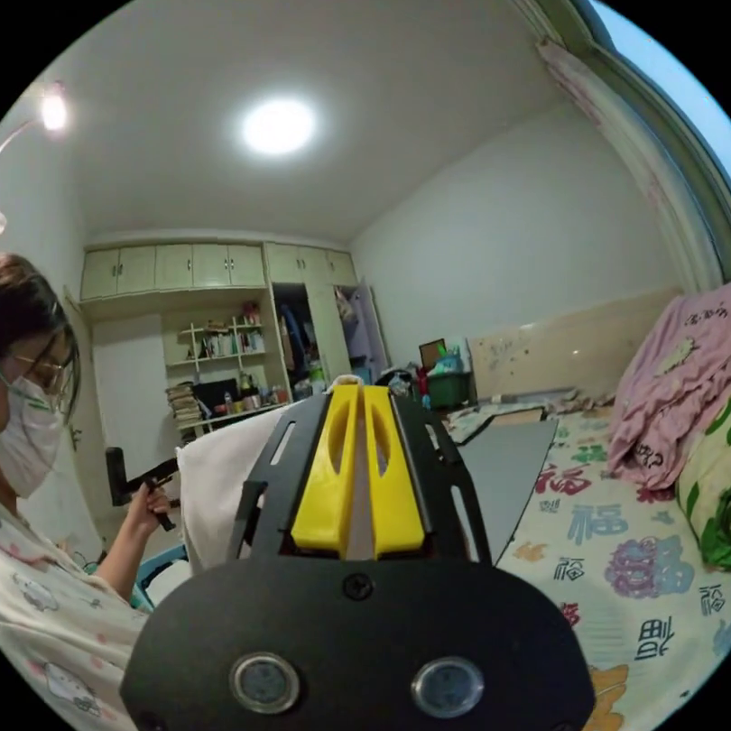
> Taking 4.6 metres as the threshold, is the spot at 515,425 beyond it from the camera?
no
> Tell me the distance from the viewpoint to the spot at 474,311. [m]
3.64 metres
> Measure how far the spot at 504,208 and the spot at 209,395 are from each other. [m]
5.41 metres
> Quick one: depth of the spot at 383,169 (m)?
3.52 metres
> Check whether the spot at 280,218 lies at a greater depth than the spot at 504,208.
yes
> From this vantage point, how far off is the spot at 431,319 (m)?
4.23 metres
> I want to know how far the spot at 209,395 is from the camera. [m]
3.71 metres
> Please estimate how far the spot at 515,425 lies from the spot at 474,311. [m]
2.09 metres
